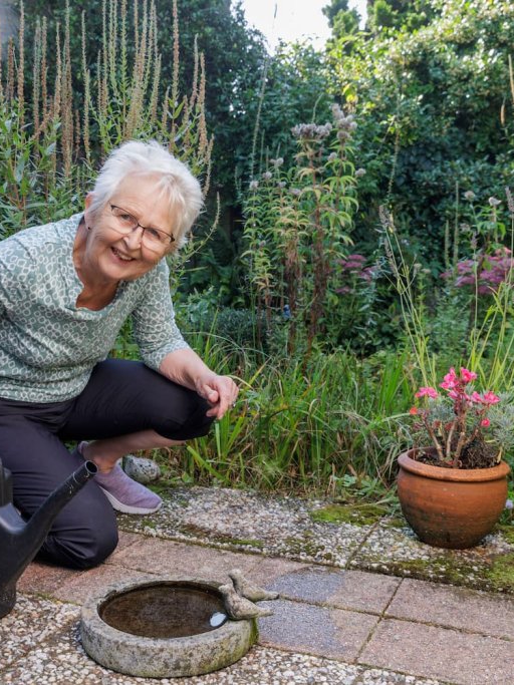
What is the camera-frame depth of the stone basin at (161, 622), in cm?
186.4
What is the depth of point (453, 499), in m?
2.438
